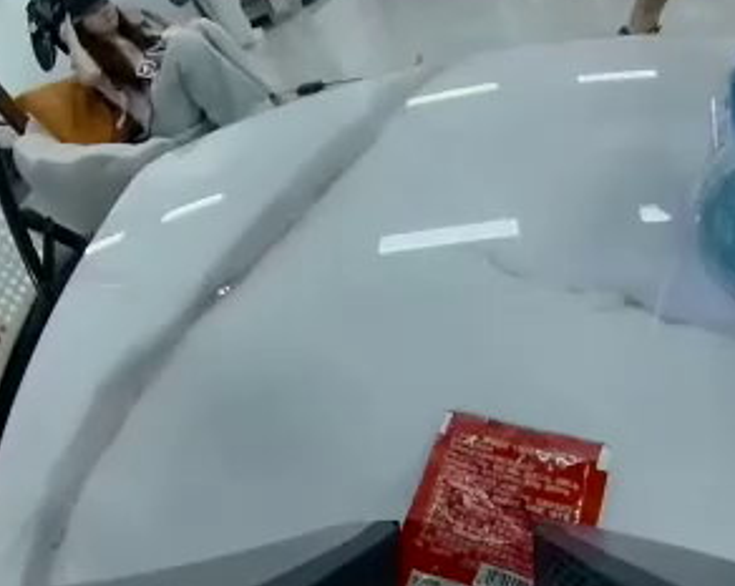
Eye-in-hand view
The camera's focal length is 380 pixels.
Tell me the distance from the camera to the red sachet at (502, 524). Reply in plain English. It's 93mm away.
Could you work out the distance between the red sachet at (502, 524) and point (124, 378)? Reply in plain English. Looks like 235mm.
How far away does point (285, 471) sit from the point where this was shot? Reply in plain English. Somewhere near 145mm.
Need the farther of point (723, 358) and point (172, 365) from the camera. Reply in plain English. Point (172, 365) is farther.
